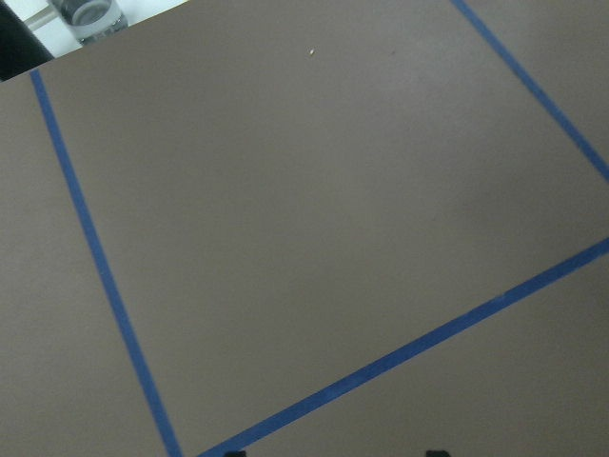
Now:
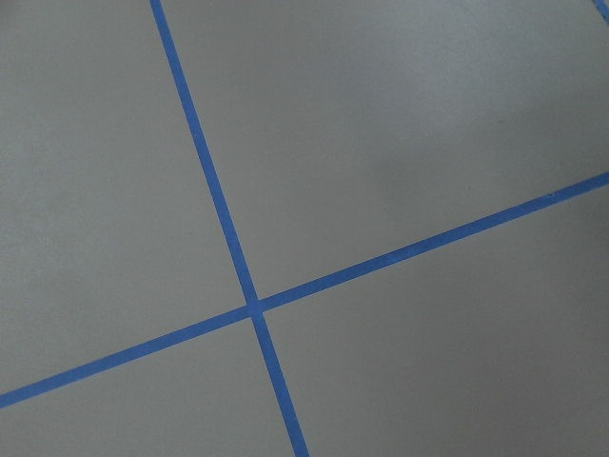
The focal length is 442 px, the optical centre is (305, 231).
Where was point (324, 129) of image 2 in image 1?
[247, 247]
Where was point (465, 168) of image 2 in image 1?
[403, 276]
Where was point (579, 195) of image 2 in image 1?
[531, 294]
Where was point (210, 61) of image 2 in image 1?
[121, 185]
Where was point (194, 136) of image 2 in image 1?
[106, 272]
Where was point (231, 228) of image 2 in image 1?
[150, 377]
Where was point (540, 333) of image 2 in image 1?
out of view
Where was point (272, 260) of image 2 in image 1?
[198, 410]
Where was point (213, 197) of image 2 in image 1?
[129, 341]
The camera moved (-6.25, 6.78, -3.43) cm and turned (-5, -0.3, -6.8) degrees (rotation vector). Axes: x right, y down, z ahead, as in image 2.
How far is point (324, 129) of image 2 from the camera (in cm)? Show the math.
Same point in image 1: (247, 247)
Lens distortion: small
Corrected for the turn = (247, 247) rotated by (5, 0.3, 6.8) degrees = (250, 202)
Shift in x = 250 - 324 = -74 px
Pixels from centre = 250 - 305 = -55 px
Depth = (focal length * move right - pixels from centre * move ahead) / shift = (442 * (-6.25) - (-55) * (-3.43)) / (-74) = (-2762.5 - 188.65) / (-74) = -2951.15 / (-74) = 39.9 cm
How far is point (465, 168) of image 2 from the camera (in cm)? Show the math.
Same point in image 1: (403, 276)
Lens distortion: small
Corrected for the turn = (403, 276) rotated by (5, 0.3, 6.8) degrees = (401, 249)
Shift in y = 249 - 168 = 81 px
Pixels from centre = 249 - 231 = 18 px
Depth = (focal length * move down - pixels from centre * move ahead) / shift = (442 * 6.78 - 18 * (-3.43)) / 81 = (2996.76 - (-61.74)) / 81 = 3058.5 / 81 = 37.8 cm
